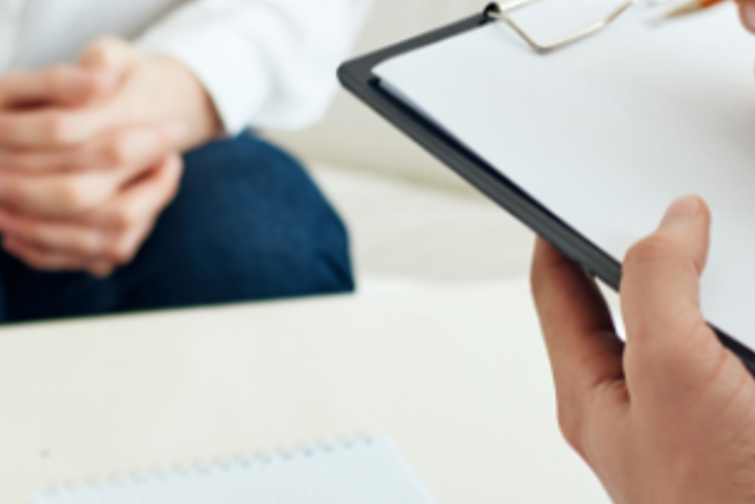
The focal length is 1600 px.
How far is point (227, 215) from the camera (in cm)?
94.1
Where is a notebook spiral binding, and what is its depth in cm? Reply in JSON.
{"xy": [218, 462], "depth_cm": 68.9}
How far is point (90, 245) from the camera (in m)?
0.90
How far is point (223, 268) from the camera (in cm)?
92.5
